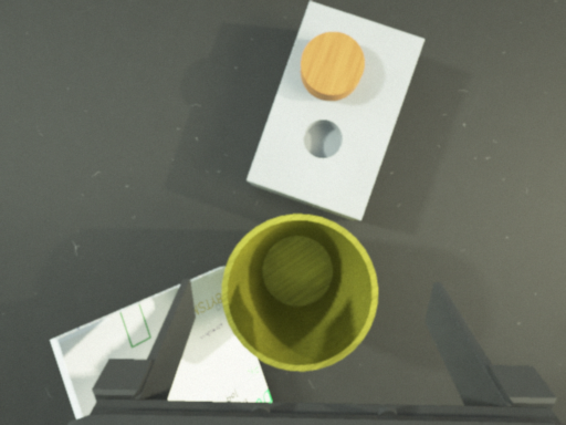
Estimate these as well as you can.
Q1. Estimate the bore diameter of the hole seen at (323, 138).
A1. 2.5 centimetres

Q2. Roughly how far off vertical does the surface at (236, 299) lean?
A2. 10°

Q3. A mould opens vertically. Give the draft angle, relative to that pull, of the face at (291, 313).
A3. 10°

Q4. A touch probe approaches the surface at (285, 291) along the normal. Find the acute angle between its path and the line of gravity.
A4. 0°

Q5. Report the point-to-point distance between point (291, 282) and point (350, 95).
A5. 13.4 centimetres

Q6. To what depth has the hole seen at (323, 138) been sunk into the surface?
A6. 1.1 centimetres

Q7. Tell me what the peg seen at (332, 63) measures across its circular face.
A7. 3.8 centimetres

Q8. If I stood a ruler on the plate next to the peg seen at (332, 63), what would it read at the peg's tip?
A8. 1.2 centimetres

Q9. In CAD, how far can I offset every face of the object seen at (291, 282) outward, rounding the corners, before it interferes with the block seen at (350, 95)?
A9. 1.3 centimetres

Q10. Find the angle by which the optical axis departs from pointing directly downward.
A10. 2°

